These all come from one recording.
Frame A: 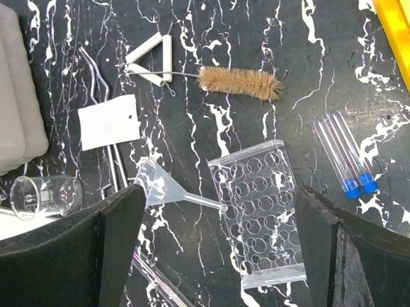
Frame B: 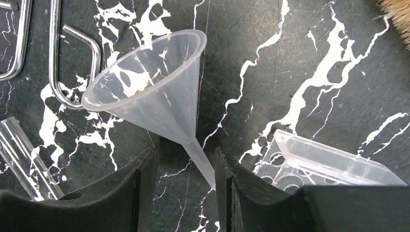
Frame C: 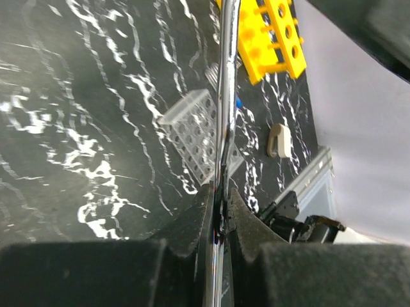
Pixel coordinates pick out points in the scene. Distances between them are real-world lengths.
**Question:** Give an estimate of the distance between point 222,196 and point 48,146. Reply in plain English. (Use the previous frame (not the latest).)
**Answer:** 5.4 inches

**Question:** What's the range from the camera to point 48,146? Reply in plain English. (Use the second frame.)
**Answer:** I'd say 6.6 inches.

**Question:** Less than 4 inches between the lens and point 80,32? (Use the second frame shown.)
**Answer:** no

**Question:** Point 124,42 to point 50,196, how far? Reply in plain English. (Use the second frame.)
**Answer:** I'd say 5.4 inches.

